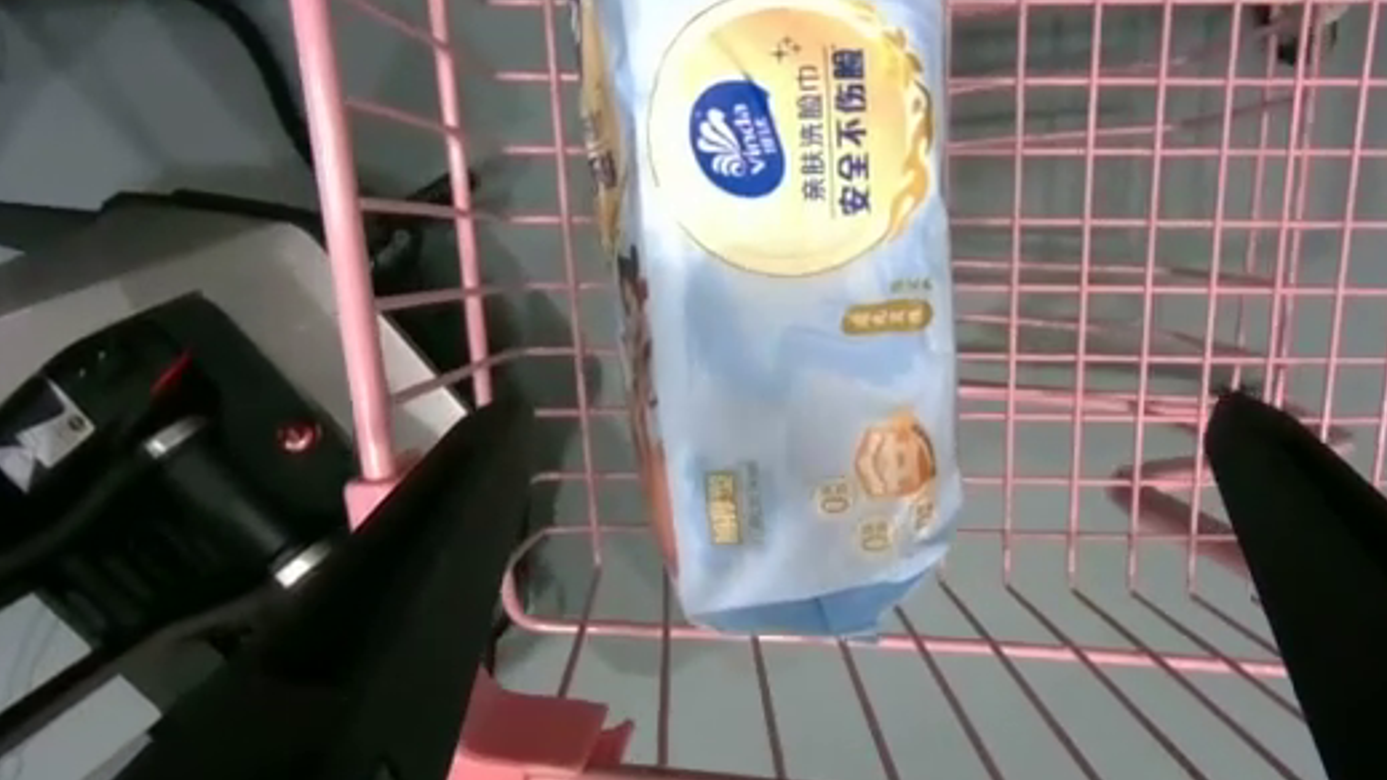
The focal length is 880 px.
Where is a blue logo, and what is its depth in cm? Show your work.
Pixel: (733, 129)
Endpoints: (720, 84), (750, 195)
Size in pixels = √((750 - 720)² + (195 - 84)²) = 115 px
Physical size ≈ 2.4 cm
Distance = focal length · physical size / size in pixels = 880 · 2.4 / 115 = 18.4 cm
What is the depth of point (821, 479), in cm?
21.0
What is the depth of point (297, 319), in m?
0.684
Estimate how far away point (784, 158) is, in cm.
19.1
